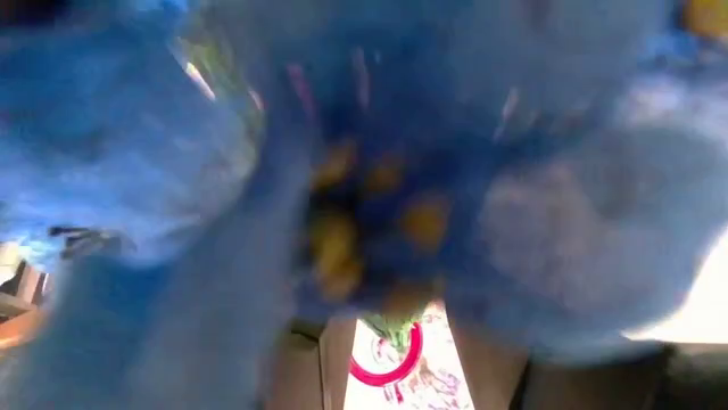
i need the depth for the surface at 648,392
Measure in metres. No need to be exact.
0.04 m

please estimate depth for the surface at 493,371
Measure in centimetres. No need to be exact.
8 cm

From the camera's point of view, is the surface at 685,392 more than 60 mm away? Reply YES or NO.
NO

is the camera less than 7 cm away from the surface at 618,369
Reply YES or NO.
YES

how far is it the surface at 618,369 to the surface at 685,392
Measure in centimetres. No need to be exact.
1 cm

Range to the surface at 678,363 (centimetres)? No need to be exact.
4 cm

